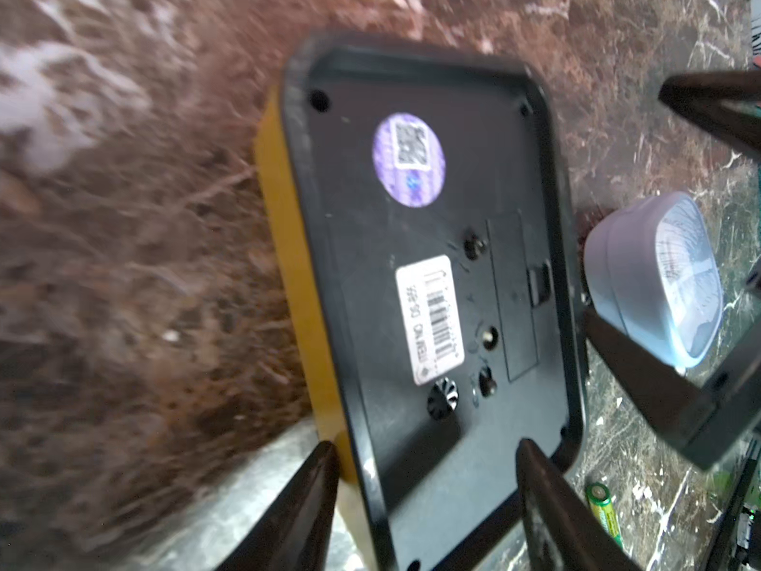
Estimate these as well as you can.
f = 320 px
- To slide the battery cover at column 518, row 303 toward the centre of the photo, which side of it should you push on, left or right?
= right
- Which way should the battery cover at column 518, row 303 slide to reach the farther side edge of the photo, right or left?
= left
